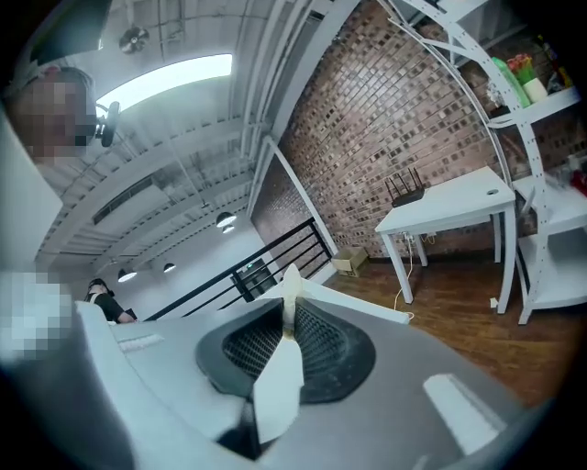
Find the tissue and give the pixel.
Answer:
(280, 375)

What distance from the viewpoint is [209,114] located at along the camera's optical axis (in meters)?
1.339

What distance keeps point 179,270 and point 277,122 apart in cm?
563.4

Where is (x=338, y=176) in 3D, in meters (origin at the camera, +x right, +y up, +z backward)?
(0.538, 0.613, -1.481)

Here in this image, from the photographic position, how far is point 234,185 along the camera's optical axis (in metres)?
3.128

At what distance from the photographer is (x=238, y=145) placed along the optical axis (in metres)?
2.233

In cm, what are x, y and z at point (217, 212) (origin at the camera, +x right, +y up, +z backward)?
(-253.2, 59.9, -436.4)

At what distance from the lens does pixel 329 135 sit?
4.188 ft

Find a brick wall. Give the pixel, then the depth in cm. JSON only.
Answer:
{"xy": [393, 138], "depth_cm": 82.5}

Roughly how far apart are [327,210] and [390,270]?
1112 millimetres

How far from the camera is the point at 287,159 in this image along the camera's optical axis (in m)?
2.051

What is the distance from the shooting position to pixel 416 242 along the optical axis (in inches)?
39.26

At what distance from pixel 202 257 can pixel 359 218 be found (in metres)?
5.279

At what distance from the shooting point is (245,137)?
1726 mm

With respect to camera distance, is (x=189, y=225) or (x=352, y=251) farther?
(x=189, y=225)

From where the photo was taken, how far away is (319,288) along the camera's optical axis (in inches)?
22.99

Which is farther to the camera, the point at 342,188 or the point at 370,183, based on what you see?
the point at 342,188

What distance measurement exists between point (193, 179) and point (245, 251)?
3.427 m
